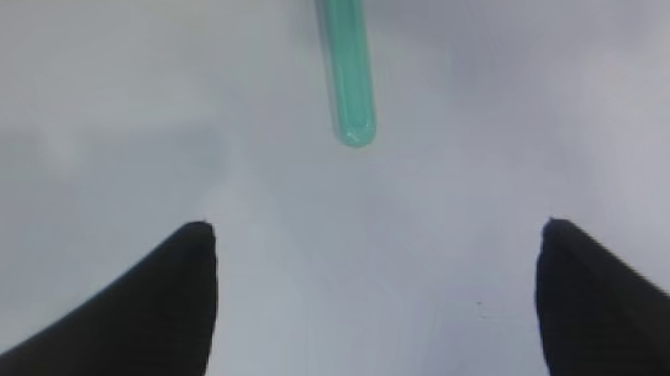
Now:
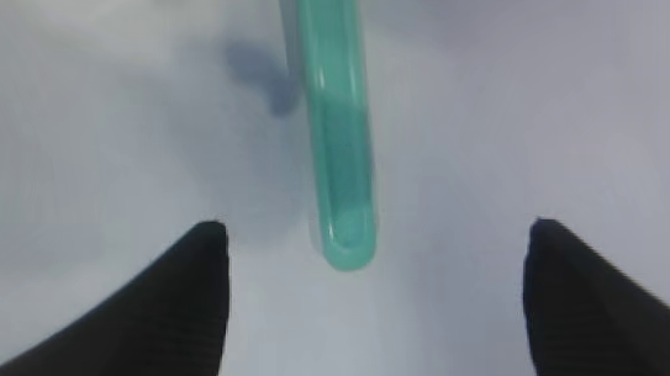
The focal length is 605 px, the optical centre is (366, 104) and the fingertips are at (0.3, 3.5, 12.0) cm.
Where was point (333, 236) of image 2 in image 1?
[347, 119]
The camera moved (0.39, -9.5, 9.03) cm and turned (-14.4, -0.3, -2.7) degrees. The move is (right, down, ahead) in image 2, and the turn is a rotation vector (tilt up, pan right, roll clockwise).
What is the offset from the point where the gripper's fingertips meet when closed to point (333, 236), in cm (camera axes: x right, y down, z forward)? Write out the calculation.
Same point in image 1: (347, 119)
Lens distortion: small
Without the rotation = (347, 119) rotated by (14.4, 0.3, 2.7) degrees = (353, -36)
Shift in y = -36 − 236 = -272 px
Pixels from centre = -36 − 104 = -140 px
Depth = (focal length × move down − pixels from centre × move ahead) / shift = (605 × (-9.5) − (-140) × 9.03) / (-272) = (-5747.5 − (-1264.2)) / (-272) = -4483.3 / (-272) = 16.5 cm
Right of the camera = (x − centre x) × depth / focal length = (333 − 366) × 16.5 / 605 = -0.9 cm
Down from the camera = (y − centre y) × depth / focal length = (236 − 104) × 16.5 / 605 = 3.6 cm
From the fingertips = (right, down, depth) − fingertips = (-0.9, 3.6, 16.5) − (0.3, 3.5, 12.0) = (-1.2, 0.1, 4.5) cm
Between the fingers? no
